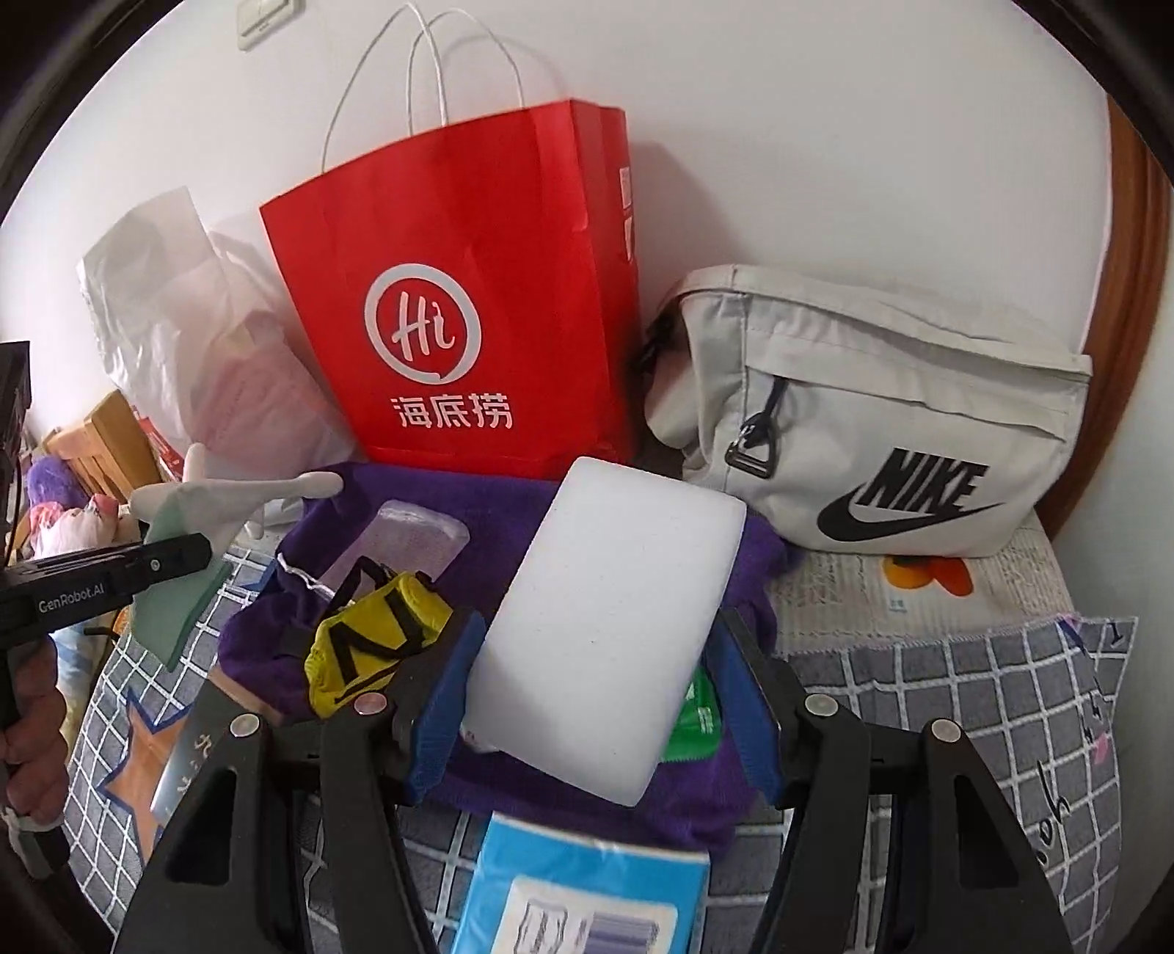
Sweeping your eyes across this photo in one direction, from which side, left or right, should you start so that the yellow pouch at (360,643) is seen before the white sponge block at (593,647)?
Left.
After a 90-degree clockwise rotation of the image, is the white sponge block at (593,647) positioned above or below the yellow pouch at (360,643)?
Below.
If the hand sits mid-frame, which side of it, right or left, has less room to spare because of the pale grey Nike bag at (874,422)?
Right.
